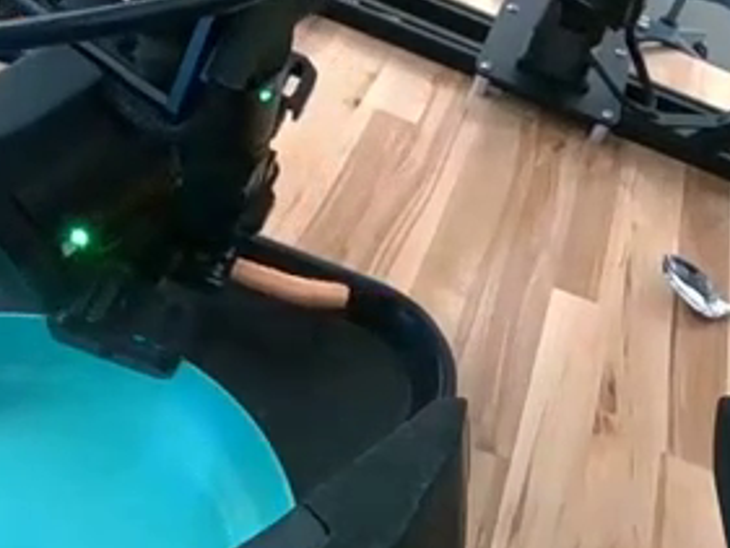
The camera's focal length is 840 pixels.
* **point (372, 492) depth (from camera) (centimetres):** 7.8
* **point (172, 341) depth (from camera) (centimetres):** 38.0
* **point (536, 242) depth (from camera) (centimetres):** 59.3
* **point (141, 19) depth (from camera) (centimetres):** 25.4
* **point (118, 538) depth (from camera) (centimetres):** 40.2
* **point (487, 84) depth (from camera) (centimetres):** 70.5
